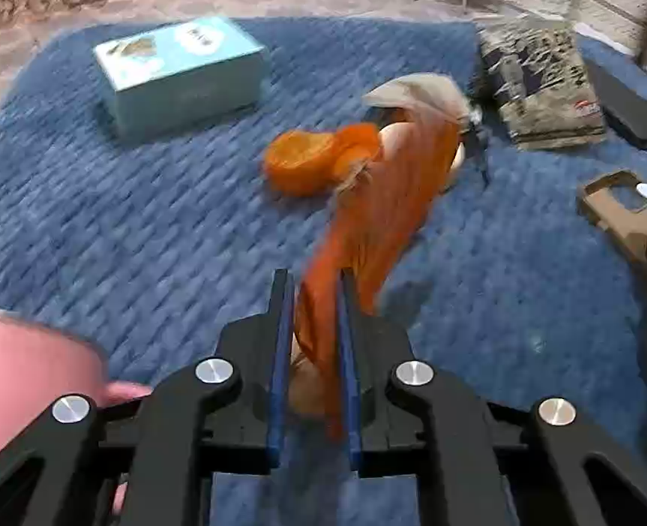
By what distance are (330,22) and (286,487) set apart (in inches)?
16.72

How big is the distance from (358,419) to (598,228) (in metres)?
0.27

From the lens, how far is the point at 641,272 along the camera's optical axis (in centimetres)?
24.9

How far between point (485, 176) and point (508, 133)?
0.07 meters

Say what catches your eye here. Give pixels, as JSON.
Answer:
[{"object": "orange snack wrapper", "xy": [373, 209]}]

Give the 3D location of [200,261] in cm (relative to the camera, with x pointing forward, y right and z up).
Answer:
(23.0, -6.2, 0.0)

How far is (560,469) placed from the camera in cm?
5.7

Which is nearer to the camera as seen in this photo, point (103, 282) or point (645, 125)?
point (103, 282)

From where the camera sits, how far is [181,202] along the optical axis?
25.5 cm

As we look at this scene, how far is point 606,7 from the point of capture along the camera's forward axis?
5.189 ft

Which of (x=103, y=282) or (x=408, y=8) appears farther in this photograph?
(x=408, y=8)

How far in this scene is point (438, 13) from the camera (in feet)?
6.93

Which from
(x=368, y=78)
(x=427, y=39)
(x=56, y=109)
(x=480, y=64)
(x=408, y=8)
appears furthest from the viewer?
(x=408, y=8)

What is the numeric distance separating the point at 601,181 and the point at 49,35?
2.06m

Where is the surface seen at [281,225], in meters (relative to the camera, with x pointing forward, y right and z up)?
(0.253, -0.023, 0.020)

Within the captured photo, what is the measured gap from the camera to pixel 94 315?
0.20m

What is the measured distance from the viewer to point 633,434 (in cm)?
17.8

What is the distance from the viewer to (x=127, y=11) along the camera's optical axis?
1776 millimetres
